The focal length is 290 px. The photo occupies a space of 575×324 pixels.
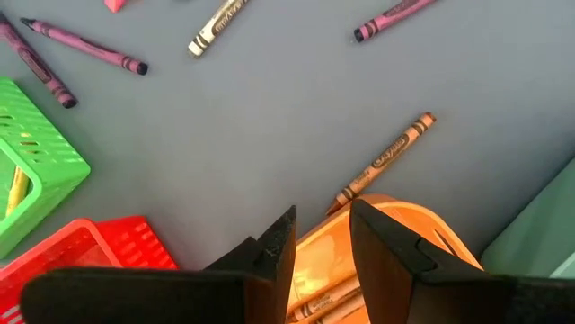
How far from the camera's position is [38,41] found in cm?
20.2

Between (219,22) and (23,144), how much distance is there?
5.34 inches

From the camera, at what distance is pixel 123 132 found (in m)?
0.20

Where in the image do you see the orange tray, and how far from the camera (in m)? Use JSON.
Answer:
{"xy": [325, 260], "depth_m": 0.199}

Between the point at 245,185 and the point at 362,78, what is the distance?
105mm

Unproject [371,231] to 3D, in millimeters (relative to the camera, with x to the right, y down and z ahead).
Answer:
(23, 19, 82)

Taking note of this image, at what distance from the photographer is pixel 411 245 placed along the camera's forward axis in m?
0.07

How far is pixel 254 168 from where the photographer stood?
200 millimetres

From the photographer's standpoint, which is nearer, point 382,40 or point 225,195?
point 382,40

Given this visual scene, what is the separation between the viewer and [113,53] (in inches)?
7.52

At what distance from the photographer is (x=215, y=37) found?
0.19 m

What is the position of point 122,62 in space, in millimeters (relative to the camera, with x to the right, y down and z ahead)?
(-111, -68, 191)

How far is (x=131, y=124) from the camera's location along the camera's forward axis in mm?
204

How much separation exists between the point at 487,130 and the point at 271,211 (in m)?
0.15

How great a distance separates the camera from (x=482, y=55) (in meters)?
0.18

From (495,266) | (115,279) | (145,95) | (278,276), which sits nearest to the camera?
(115,279)

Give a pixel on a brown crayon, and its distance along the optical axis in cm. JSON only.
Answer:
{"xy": [386, 157], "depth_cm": 18.4}

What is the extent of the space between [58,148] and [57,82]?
48 millimetres

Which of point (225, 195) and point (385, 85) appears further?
point (225, 195)
